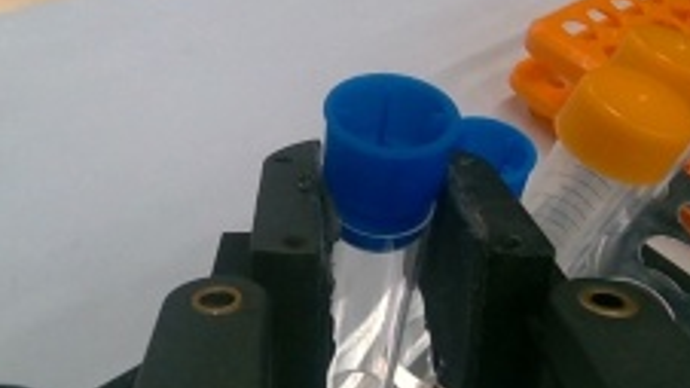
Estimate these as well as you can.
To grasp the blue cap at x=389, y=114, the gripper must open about 1.7 centimetres.
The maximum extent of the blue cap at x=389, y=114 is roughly 2.6 centimetres.
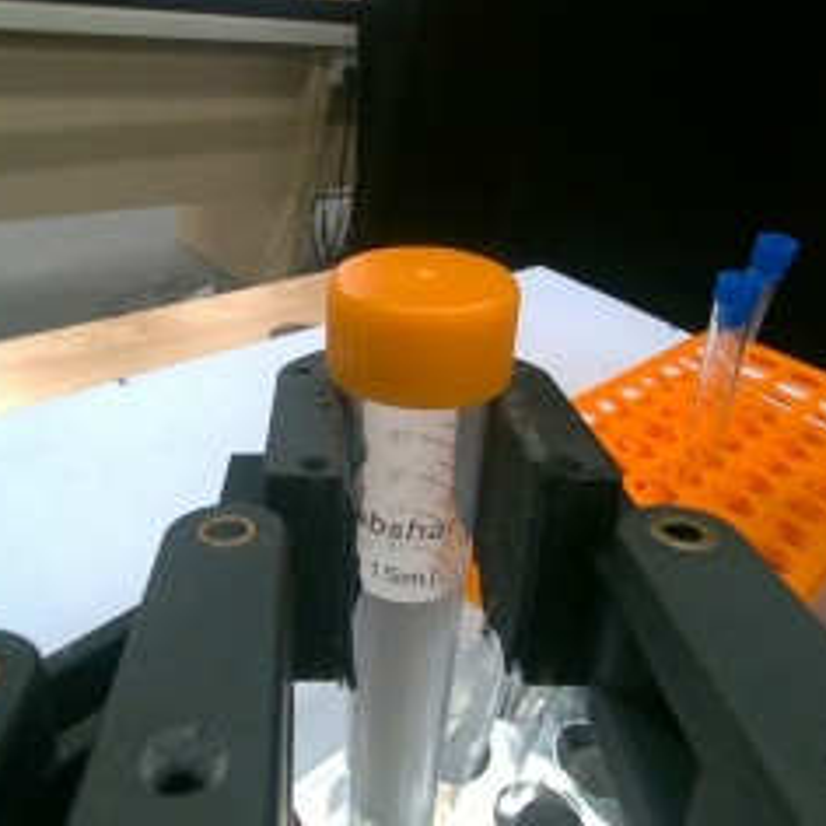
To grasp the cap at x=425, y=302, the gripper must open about 2.2 centimetres.
